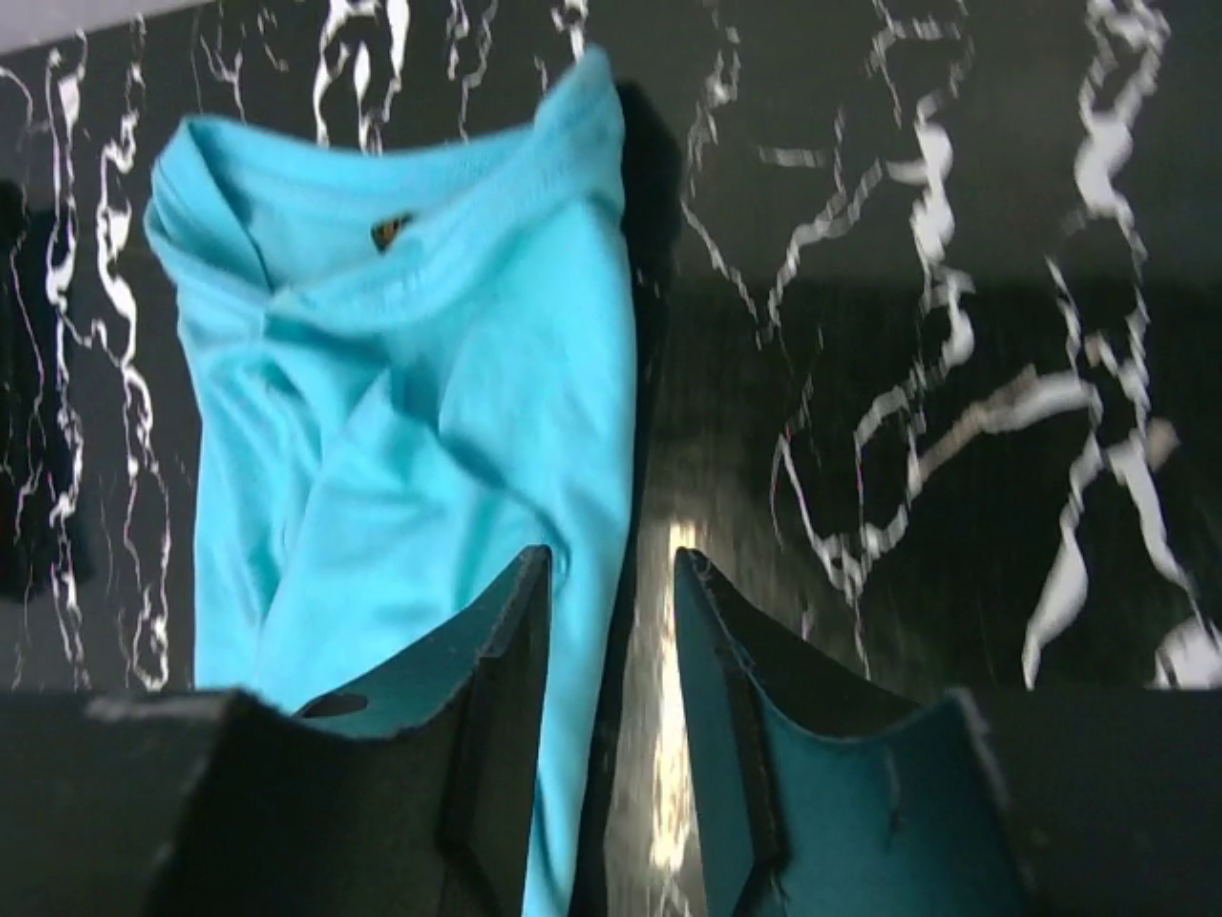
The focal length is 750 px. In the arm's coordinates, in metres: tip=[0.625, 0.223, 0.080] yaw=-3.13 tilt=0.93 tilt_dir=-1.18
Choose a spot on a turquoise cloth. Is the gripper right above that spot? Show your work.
Turquoise cloth: pixel (417, 405)
Where the gripper would land: (706, 532)
Gap right in the image ≈ -0.088 m
Gap up in the image ≈ 0.036 m
Image right, in the arm's axes = (cos(yaw), sin(yaw)) = (cos(-3.13), sin(-3.13)) = (-1.000, -0.012)
Image up, in the arm's axes = (-sin(yaw), cos(yaw)) = (0.012, -1.000)
Move = gap right × image right + gap up × image up = -0.088 × (-1.000, -0.012) + 0.036 × (0.012, -1.000) = (0.088, -0.035) m
Target = tip + move = (0.625, 0.223) + (0.088, -0.035) = (0.713, 0.188) m
Length of the move = √(0.088² + (-0.035)²) = 0.095 m
Lined up (within 0.02 m)? 0.095 ≥ 0.02, so no
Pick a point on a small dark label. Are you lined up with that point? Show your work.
Small dark label: pixel (388, 230)
Where the gripper would land: (706, 532)
Gap right in the image ≈ -0.102 m
Gap up in the image ≈ 0.091 m
Image right, in the arm's axes = (cos(yaw), sin(yaw)) = (cos(-3.13), sin(-3.13)) = (-1.000, -0.012)
Image up, in the arm's axes = (-sin(yaw), cos(yaw)) = (0.012, -1.000)
Move = gap right × image right + gap up × image up = -0.102 × (-1.000, -0.012) + 0.091 × (0.012, -1.000) = (0.103, -0.090) m
Target = tip + move = (0.625, 0.223) + (0.103, -0.090) = (0.728, 0.133) m
Length of the move = √(0.103² + (-0.090)²) = 0.137 m
Lined up (within 0.02 m)? 0.137 ≥ 0.02, so no
